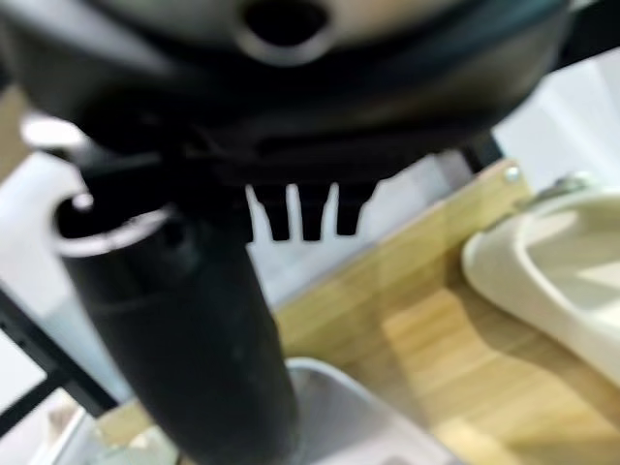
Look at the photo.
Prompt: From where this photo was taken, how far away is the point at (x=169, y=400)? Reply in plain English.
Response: The point at (x=169, y=400) sits about 77 mm away.

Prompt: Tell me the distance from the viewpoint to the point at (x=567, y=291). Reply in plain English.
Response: Depth: 191 mm.

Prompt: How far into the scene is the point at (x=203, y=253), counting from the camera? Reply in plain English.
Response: That's 65 mm.

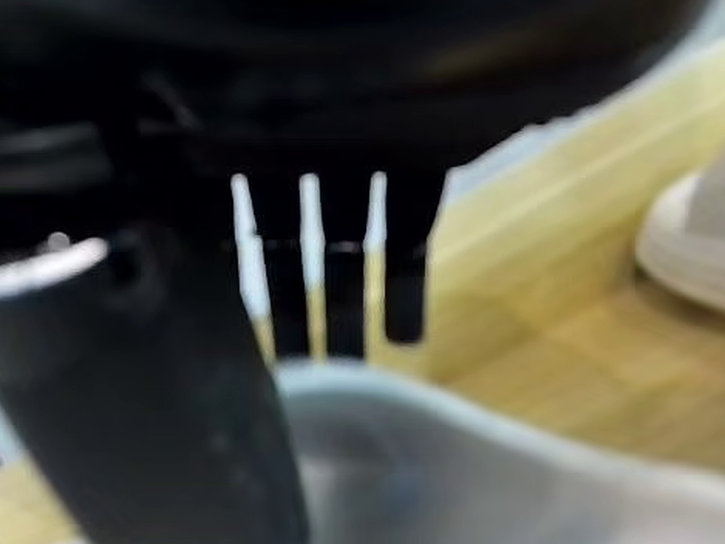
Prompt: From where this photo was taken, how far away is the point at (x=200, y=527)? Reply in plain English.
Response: The point at (x=200, y=527) sits about 71 mm away.

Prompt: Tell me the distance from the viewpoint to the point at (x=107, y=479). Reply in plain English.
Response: Depth: 64 mm.

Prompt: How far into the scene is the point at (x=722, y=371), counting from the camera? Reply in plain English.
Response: That's 137 mm.

